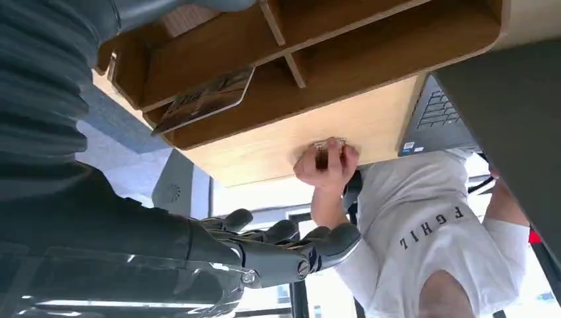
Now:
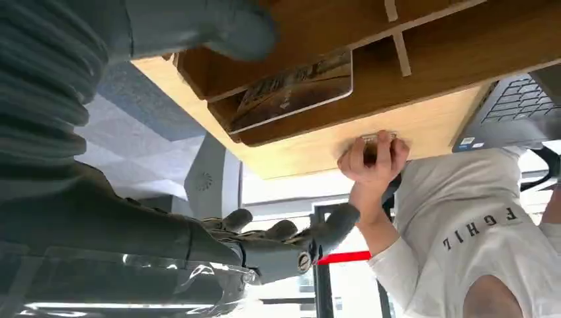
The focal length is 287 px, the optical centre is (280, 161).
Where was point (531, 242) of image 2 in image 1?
[476, 237]
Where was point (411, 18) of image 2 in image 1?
[296, 43]
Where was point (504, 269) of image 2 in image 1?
[454, 264]
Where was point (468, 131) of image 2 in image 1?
[407, 136]
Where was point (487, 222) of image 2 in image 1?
[438, 221]
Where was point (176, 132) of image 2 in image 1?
[143, 144]
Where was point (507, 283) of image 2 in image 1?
[456, 277]
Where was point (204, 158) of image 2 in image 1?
[171, 169]
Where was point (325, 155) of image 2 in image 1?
[282, 162]
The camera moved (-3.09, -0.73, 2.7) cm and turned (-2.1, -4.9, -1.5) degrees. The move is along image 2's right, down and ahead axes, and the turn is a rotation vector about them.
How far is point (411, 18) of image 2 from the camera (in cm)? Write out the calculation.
Same point in image 1: (296, 43)
Lens distortion: small
Without the rotation = (296, 43) rotated by (2.1, 4.9, 1.5) degrees = (325, 30)
Parallax in x = 325 - 411 = -86 px
Pixels from centre = 325 - 280 = 45 px
Depth = (focal length * move right - pixels from centre * move ahead) / parallax = (287 * (-3.09) - 45 * 2.7) / (-86) = (-886.83 - 121.5) / (-86) = -1008.33 / (-86) = 11.7 cm
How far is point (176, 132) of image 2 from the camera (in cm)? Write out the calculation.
Same point in image 1: (143, 144)
Lens distortion: small
Without the rotation = (143, 144) rotated by (2.1, 4.9, 1.5) degrees = (172, 131)
Parallax in x = 172 - 176 = -4 px, too small to triangulate
Estimated depth ~ 178.9 cm
